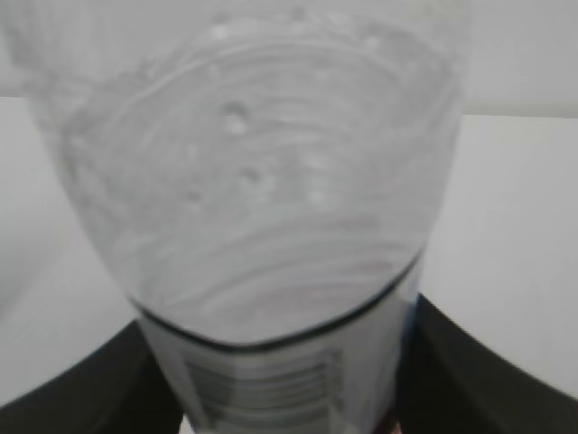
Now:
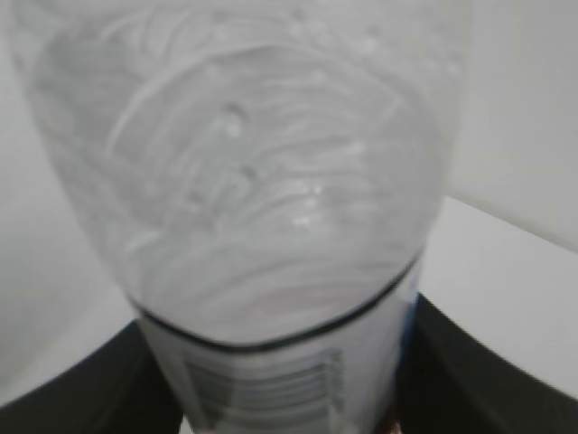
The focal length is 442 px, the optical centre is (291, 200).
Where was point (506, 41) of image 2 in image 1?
out of view
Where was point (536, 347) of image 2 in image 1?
out of view
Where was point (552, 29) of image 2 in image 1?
out of view
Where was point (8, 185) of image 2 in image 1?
[68, 270]
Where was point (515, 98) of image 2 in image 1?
out of view
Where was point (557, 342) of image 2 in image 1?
out of view
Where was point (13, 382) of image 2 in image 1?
out of view
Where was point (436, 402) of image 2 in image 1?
on the gripper
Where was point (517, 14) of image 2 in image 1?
out of view
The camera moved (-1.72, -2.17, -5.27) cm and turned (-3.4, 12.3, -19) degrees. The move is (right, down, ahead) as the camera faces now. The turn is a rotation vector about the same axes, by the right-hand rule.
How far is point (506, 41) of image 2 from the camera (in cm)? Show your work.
Match in image 1: out of view, so can't triangulate
Estimated depth ≈ 37.9 cm
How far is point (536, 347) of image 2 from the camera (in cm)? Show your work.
Match in image 1: out of view, so can't triangulate
Estimated depth ≈ 34.8 cm
